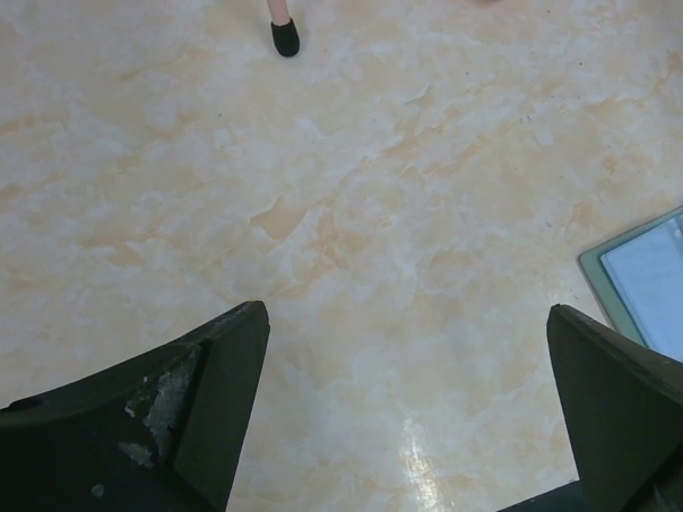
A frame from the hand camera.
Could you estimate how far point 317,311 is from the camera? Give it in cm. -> 35.6cm
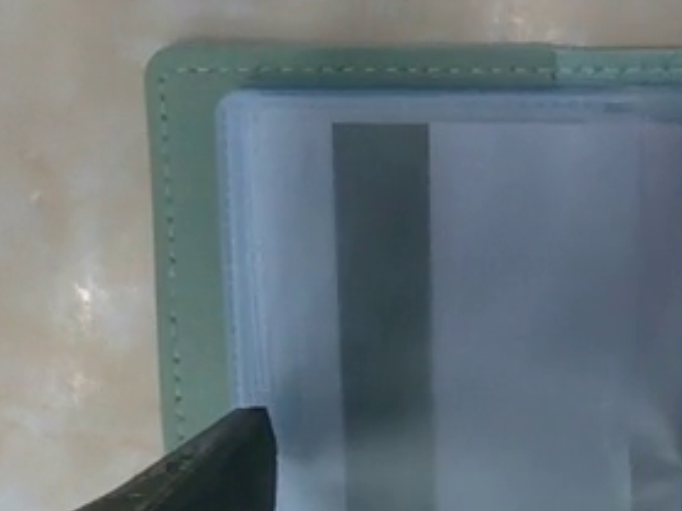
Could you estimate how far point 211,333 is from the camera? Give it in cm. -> 16.6cm
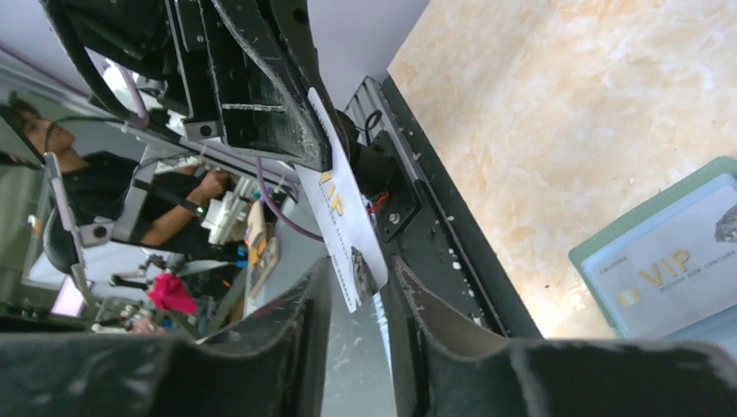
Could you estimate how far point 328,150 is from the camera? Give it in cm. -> 15.1cm
